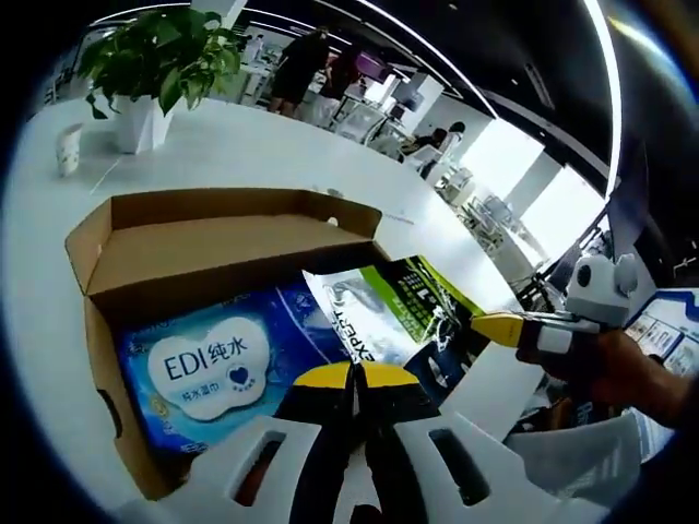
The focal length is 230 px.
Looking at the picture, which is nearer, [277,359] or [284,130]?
[277,359]

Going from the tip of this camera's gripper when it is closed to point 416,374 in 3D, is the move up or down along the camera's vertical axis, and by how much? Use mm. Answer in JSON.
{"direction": "down", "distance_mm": 21}

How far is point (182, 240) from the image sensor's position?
6.85 inches

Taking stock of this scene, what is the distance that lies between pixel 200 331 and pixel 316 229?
0.177 meters

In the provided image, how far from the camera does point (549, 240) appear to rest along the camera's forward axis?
3.522m

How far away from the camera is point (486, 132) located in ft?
14.936

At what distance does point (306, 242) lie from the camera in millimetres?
225

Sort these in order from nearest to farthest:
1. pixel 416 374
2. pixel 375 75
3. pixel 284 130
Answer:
pixel 416 374
pixel 284 130
pixel 375 75

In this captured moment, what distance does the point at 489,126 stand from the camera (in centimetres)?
446.5

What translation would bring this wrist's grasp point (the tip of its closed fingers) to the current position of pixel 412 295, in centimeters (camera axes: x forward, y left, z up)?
(4.6, -4.4, 2.4)

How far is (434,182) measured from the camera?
13.628ft

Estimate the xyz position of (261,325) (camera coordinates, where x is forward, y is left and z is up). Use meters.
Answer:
(0.180, 0.082, -0.056)

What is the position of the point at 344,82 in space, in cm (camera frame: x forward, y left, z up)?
(215.2, 16.1, 212.5)

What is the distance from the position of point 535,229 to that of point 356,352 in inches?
208.35

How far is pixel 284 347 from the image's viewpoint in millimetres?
180

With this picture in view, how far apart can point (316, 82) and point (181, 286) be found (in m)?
2.914

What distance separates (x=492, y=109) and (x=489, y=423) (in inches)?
250.29

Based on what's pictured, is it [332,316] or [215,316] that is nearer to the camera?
[332,316]

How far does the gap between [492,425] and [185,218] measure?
554 mm

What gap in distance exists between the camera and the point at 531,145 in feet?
12.212

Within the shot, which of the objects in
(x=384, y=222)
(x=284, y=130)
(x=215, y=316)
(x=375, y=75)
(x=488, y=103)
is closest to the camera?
(x=215, y=316)

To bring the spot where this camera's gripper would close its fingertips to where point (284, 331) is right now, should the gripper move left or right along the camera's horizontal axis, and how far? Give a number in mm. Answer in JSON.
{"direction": "left", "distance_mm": 61}

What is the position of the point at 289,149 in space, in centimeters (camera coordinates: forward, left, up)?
(57.1, 19.0, 31.1)

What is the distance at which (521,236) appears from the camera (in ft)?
12.657

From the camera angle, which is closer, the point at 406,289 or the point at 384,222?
the point at 406,289

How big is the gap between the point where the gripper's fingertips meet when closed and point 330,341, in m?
0.080

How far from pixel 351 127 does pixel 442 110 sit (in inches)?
186.05
